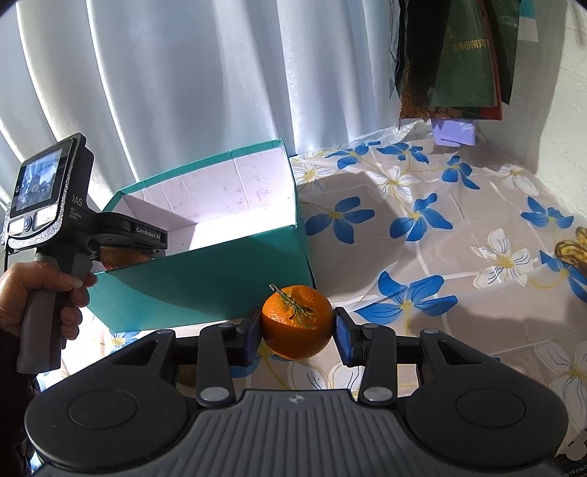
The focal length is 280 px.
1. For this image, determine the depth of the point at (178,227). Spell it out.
Forty-five centimetres.
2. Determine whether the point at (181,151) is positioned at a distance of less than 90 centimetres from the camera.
Yes.
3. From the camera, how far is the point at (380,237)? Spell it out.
Thirty-four centimetres.
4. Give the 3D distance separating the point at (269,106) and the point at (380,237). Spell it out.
Thirty-four centimetres.
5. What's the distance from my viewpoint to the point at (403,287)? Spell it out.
Twenty-eight centimetres.
